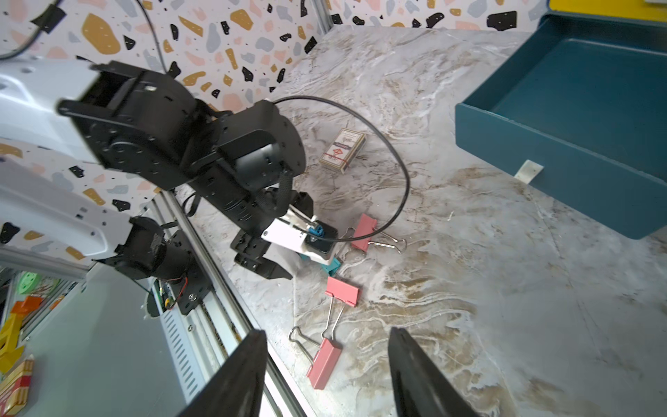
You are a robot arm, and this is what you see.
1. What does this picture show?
A black robot arm reaches over a marbled surface with reddish-pink binder clips, a small box and a teal open container, seen from above another gripper's dark fingers.
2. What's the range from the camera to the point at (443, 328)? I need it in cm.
28 centimetres
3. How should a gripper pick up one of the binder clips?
Grip its coloured body gently from the sides
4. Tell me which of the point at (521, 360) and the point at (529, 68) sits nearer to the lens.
the point at (521, 360)
